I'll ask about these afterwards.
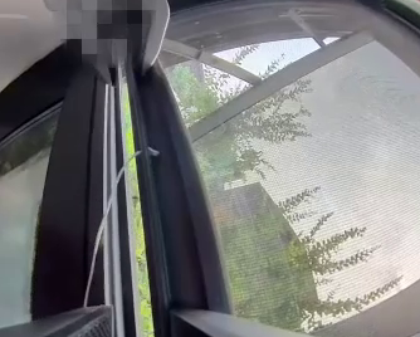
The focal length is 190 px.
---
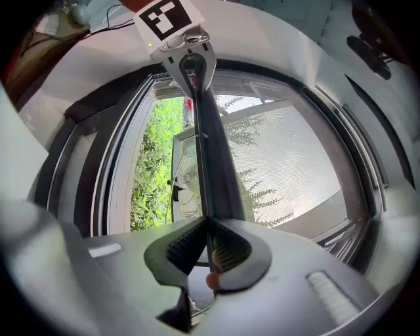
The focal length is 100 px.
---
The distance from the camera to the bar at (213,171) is 5 in.
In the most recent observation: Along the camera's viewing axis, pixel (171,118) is 33 in out.
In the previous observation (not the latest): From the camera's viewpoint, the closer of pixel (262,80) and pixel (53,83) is pixel (53,83).
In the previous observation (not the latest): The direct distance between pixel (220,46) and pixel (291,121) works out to 10 in.
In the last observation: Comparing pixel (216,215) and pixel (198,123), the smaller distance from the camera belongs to pixel (216,215).
